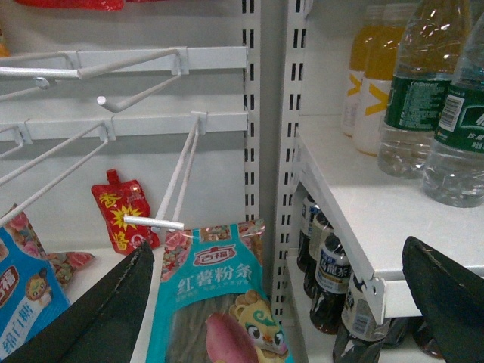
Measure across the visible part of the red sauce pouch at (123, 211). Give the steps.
Actual size ~ 8.8 cm
Endpoints: (104, 219), (147, 202)
Size in the image = sqrt((147 - 104)**2 + (219 - 202)**2) = 46 px
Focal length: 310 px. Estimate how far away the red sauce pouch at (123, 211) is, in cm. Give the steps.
Distance = focal length * actual size / size in the image = 310 * 8.8 / 46 = 59.3 cm
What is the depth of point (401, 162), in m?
0.362
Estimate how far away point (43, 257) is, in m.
0.379
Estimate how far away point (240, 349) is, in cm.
38.3
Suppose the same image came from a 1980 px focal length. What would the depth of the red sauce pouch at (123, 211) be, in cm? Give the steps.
Distance = focal length * actual size / size in the image = 1980 * 8.8 / 46 = 378.8 cm
